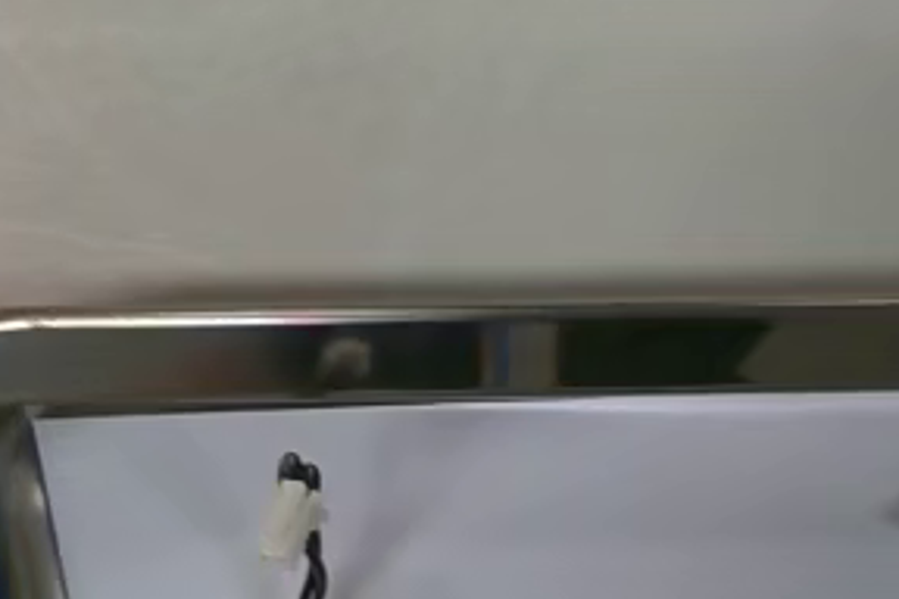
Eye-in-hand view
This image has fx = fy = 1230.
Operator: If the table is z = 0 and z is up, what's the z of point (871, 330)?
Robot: roughly 28 mm
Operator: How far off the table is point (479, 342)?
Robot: roughly 29 mm
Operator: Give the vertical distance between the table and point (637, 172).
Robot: roughly 0 mm
